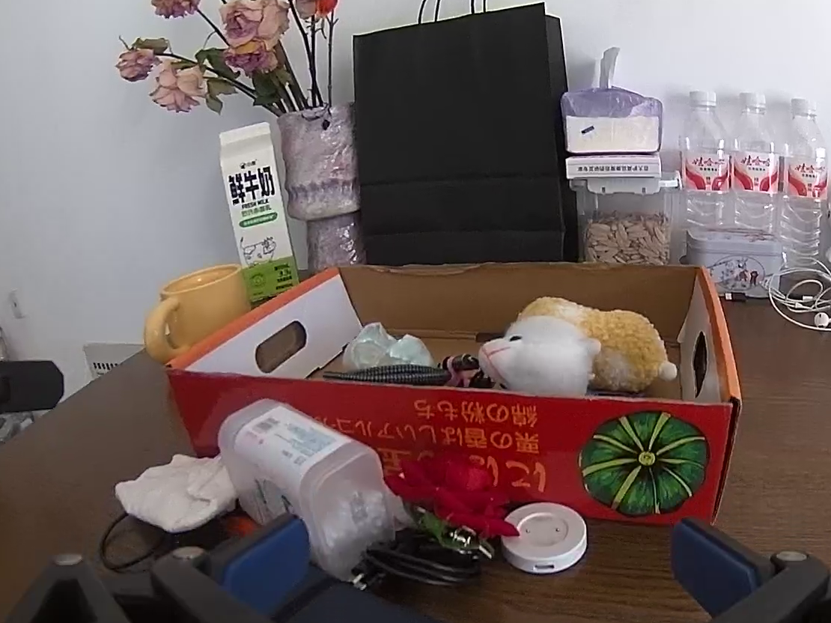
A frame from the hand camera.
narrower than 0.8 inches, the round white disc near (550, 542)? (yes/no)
No
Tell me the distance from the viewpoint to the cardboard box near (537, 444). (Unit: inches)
10.0 inches
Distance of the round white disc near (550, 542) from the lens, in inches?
9.7 inches
